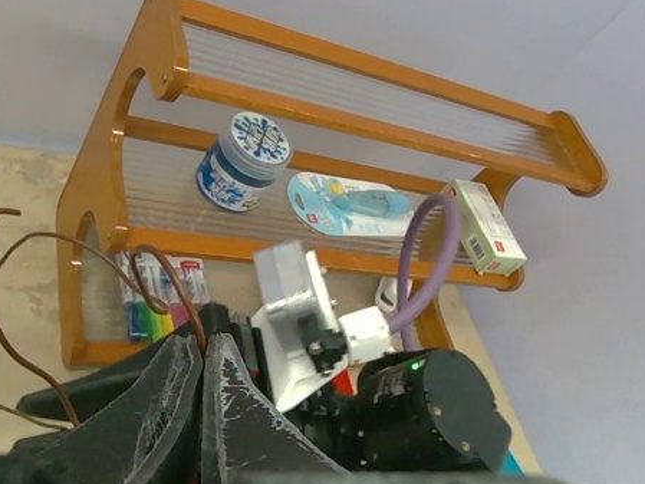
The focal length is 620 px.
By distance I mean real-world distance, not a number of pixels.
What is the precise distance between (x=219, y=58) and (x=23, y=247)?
299 mm

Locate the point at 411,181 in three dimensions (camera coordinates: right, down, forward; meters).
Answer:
(0.101, -0.071, 0.750)

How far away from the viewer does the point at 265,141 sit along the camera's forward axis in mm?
539

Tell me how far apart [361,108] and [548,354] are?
52.9cm

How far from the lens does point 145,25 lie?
45.1 centimetres

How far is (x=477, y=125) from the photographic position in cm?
63.9

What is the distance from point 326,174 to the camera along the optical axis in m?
0.68

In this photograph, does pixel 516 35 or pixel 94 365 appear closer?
pixel 94 365

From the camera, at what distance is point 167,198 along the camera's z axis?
1.755 ft

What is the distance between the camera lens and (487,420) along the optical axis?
1.056ft

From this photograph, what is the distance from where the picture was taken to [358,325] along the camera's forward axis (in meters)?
0.30

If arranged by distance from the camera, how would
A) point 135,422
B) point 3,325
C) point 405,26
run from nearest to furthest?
point 135,422 < point 3,325 < point 405,26

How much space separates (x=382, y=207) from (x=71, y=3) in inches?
14.67

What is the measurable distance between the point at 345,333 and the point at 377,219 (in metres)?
0.40

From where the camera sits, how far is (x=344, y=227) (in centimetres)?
64.3

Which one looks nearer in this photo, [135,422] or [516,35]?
[135,422]

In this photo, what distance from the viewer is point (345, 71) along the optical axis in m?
0.56

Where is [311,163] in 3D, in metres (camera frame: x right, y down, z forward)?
(-0.015, -0.085, 0.669)

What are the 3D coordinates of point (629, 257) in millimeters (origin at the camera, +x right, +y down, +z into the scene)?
(377, 20, 824)

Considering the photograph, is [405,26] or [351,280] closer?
[405,26]

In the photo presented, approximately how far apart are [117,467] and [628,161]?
874 mm

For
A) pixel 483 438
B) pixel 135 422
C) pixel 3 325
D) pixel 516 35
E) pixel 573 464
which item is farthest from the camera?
pixel 573 464

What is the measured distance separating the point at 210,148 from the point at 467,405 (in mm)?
331
